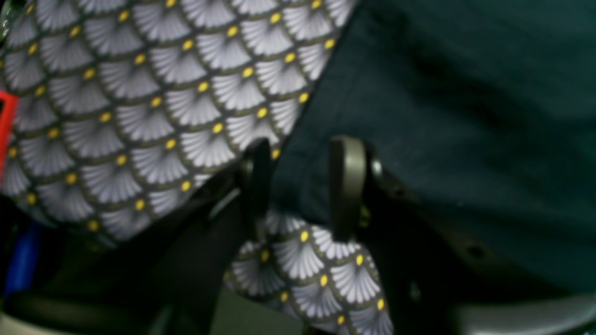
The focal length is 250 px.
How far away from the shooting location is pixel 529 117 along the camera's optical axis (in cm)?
17.3

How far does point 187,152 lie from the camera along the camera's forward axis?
152 millimetres

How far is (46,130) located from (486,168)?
0.28 metres

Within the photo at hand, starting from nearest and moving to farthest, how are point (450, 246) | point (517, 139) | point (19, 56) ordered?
point (450, 246), point (19, 56), point (517, 139)

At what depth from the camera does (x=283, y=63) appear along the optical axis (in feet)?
0.52

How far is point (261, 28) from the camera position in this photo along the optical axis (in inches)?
6.25

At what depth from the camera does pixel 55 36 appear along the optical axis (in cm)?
14.3

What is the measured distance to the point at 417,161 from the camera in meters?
0.17

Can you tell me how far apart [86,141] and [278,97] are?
11.5cm

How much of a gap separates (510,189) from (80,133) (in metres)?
0.28

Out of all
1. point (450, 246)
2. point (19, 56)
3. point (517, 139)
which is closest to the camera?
point (450, 246)

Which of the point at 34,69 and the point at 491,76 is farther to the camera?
the point at 491,76

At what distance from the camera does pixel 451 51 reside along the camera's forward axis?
0.566 ft

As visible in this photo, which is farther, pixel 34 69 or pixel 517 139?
pixel 517 139

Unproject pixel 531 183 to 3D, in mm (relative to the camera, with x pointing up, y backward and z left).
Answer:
(-9, -174, -159)

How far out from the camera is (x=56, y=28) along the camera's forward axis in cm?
14.3

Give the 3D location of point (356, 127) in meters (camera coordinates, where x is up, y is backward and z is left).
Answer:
(0.028, -0.165, -0.035)

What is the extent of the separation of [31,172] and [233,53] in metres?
0.14

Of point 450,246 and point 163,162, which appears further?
point 163,162

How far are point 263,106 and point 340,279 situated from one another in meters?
0.12

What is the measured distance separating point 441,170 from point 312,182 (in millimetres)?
90

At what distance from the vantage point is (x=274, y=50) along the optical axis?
159 millimetres

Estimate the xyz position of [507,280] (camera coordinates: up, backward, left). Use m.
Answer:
(-0.022, -0.049, -0.040)
